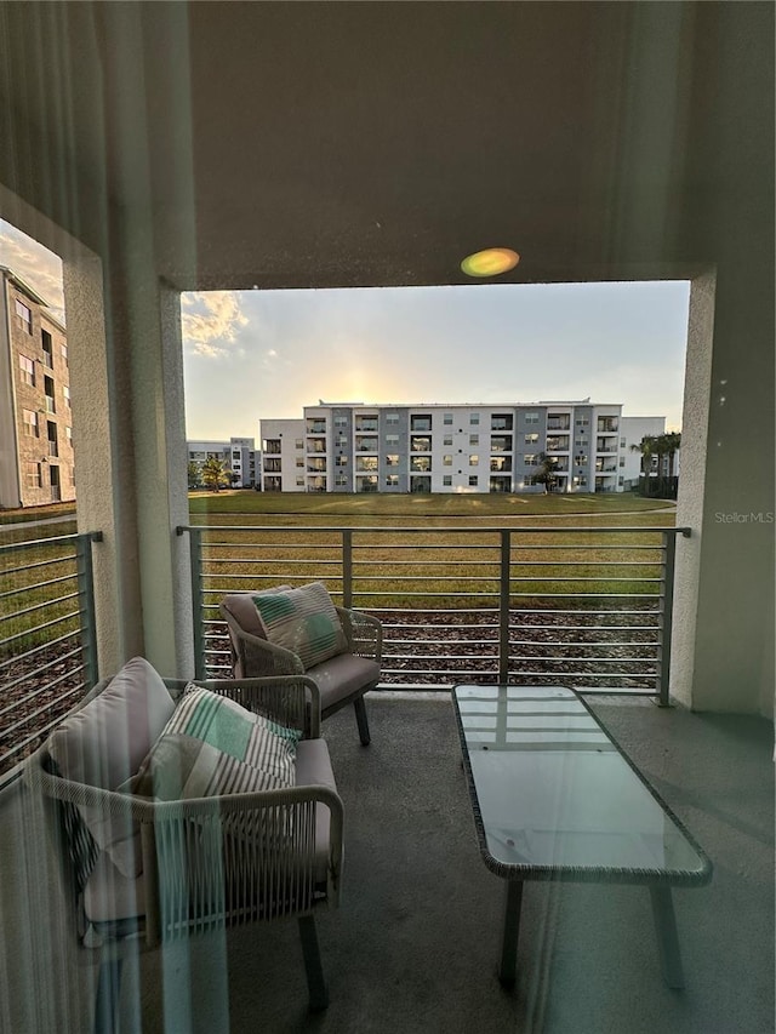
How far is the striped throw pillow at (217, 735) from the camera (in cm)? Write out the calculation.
Opposite edges: (136, 777), (296, 777)
Physical size ≈ 29.5 cm
Size in pixels = 296 - 136 = 160 px
Focal length ≈ 450 px
Depth = focal length * physical size / size in pixels = 450 * 29.5 / 160 = 83.0 cm
